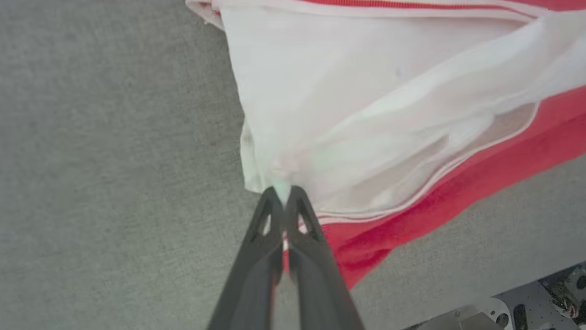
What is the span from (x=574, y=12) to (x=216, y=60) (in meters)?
0.198

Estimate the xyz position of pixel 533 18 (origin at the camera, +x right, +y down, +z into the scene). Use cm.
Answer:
(12.9, -7.9, 15.4)

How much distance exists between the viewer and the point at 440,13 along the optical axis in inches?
5.82

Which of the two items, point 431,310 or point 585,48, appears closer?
point 585,48

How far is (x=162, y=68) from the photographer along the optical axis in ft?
0.524

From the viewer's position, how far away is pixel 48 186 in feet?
0.548

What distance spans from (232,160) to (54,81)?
105 millimetres

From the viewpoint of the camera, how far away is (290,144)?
146 mm

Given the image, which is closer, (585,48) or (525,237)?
(585,48)

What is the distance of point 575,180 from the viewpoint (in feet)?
0.654

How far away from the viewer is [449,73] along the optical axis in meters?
0.152

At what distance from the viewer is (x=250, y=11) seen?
13.9 cm

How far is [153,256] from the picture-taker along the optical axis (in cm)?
18.3

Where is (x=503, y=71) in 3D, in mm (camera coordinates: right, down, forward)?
(110, -49, 153)

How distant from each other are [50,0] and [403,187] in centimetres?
21.8

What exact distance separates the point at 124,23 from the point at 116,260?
0.136 meters

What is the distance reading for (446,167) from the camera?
174 millimetres

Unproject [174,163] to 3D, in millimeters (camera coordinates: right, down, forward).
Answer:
(-67, -1, 170)

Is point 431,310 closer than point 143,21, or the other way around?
point 143,21

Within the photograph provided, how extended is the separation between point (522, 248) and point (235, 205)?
0.198m

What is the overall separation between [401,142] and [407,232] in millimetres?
67
